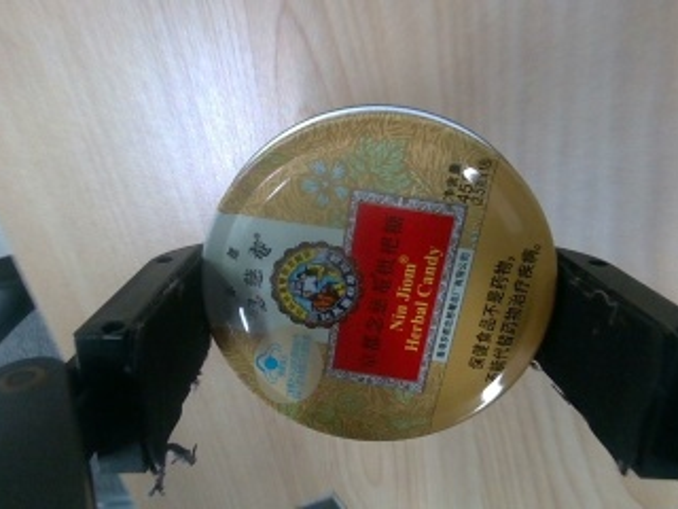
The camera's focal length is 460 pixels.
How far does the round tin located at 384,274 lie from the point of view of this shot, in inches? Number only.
3.4
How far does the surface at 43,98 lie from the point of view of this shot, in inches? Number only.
6.1
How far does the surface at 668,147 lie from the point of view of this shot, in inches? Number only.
6.1
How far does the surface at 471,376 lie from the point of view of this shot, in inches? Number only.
3.6
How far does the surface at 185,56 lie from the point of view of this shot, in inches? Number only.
5.9
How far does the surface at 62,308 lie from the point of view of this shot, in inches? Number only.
7.4
